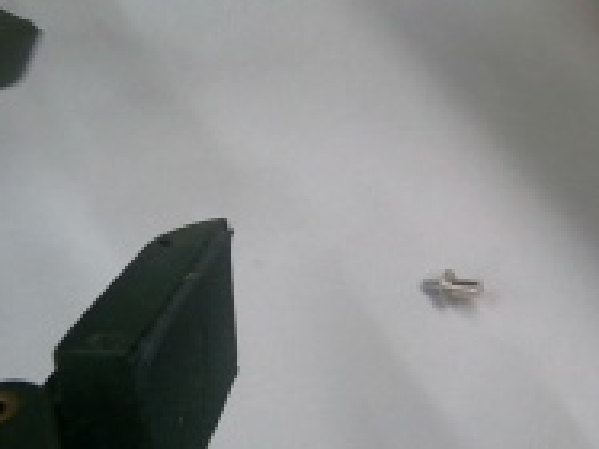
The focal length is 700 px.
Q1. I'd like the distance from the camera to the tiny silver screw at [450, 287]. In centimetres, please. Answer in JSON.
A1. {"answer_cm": 18.5}

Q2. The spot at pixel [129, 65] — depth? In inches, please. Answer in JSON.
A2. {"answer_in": 9.9}

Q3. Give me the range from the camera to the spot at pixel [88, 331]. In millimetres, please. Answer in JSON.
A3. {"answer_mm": 72}

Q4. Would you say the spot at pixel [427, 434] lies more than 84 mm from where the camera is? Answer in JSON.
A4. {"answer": true}

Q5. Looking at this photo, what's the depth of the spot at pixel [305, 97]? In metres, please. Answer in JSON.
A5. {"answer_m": 0.234}

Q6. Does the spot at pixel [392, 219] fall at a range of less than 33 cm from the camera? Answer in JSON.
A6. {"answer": true}

